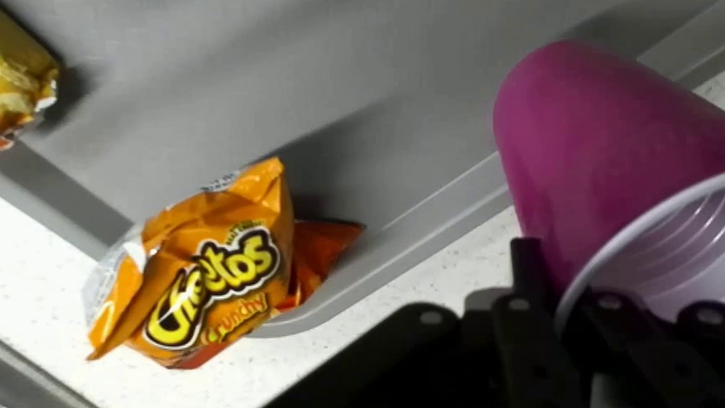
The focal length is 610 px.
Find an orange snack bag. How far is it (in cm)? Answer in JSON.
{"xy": [223, 264], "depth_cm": 23.1}
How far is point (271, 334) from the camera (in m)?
0.320
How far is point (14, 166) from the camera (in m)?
0.270
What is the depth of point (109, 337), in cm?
23.6
